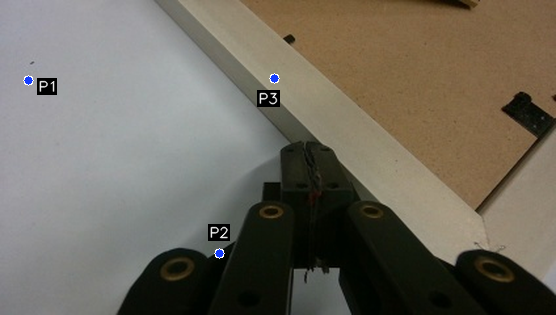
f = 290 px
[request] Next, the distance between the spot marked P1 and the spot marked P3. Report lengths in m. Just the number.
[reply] 0.114
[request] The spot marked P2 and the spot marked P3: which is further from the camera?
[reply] spot marked P3
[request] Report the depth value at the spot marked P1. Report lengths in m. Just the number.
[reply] 0.130
